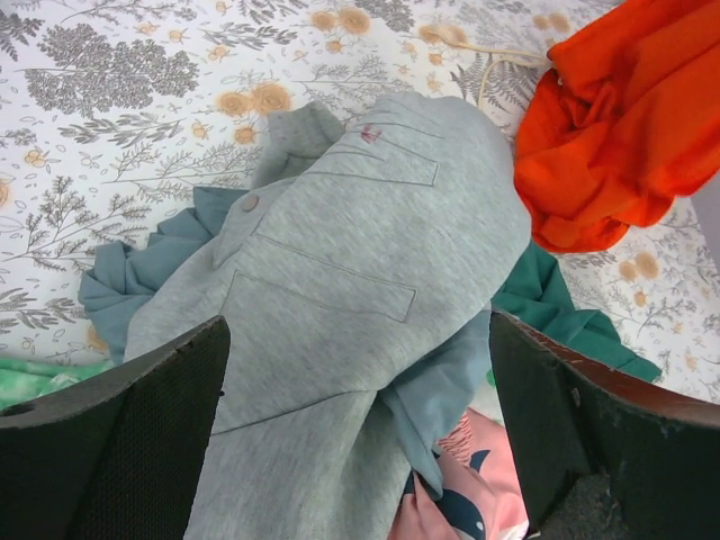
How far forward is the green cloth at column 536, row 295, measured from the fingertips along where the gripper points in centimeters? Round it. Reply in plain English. The green cloth at column 536, row 295: 13 centimetres.
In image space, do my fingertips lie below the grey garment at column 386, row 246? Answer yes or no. Yes.
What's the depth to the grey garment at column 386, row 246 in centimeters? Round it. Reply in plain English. Roughly 27 centimetres from the viewpoint.
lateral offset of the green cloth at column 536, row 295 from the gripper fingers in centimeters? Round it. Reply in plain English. Looks like 14 centimetres to the right.
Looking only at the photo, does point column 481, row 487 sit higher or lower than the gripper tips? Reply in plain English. In the photo, point column 481, row 487 appears lower than the gripper tips.
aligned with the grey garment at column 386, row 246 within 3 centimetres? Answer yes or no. No
